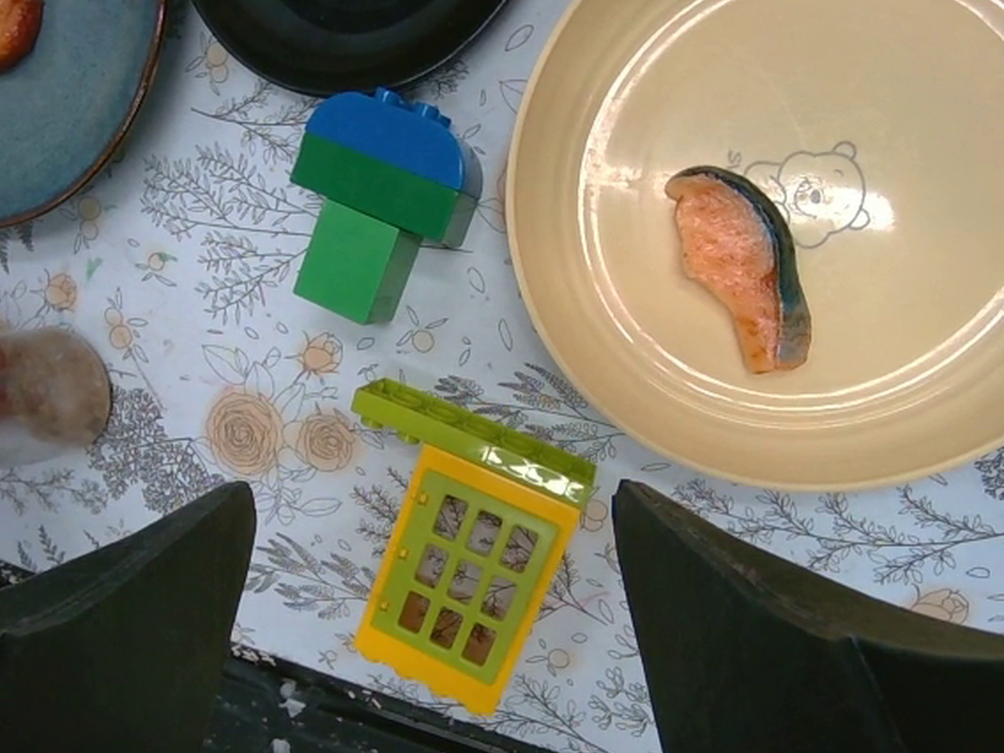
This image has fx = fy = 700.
Question: Does the left half of the photo contain more or less of the cream plate at [849, 92] than the right half?
Answer: less

Question: After spinning the image a full circle, would the black dish at [322, 38] lie left or right of centre?
Answer: left

